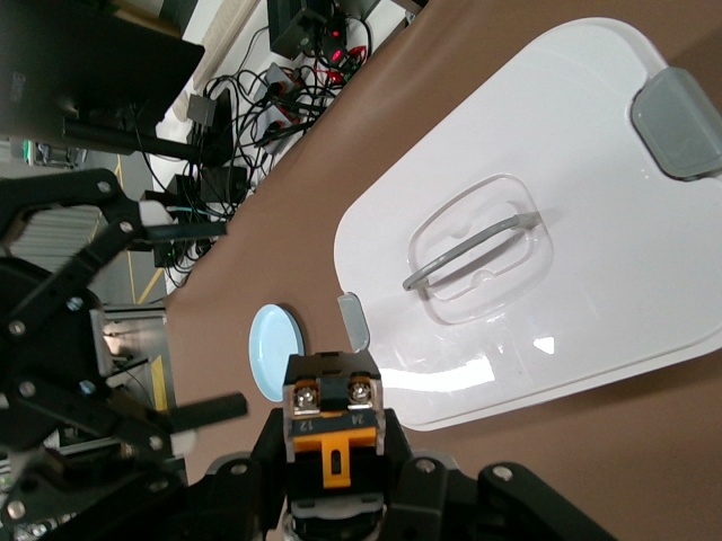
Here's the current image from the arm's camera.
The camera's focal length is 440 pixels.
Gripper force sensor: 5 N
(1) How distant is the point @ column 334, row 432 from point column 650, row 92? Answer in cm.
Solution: 26.4
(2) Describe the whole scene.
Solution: A large white lid with a grey handle and grey clips sits on a brown surface, with a small light blue round dish nearby. Black robot parts with an orange piece fill the bottom and left edges. Tangled cables and a dark monitor are visible toward the upper left.
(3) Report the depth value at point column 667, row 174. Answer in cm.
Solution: 24.8
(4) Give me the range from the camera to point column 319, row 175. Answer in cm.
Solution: 74.7
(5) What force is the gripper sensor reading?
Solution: The gripper force sensor reads 5 N.
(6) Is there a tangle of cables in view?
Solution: Yes, there is a tangle of dark cables near the top of the photo.
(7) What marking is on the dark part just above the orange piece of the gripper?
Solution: Small pale digits
